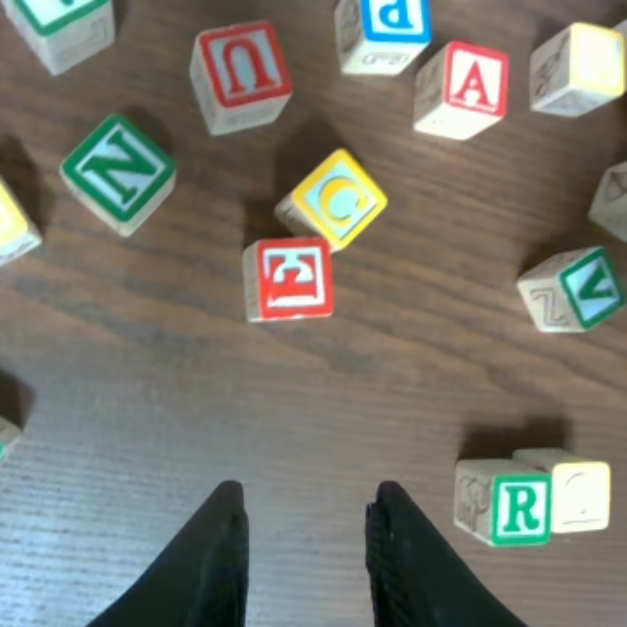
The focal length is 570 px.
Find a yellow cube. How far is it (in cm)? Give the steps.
Position in the image: (328, 209)
Edges: (303, 234), (364, 173)
Span in pixels = √((364 - 303)² + (234 - 173)²) = 86 px
Real span ≈ 3.4 cm
Distance from the camera = focal length · real span / span in pixels = 570 · 3.4 / 86 = 22.5 cm
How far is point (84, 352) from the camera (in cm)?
22.2
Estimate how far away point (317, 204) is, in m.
0.219
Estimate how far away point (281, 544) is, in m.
0.242
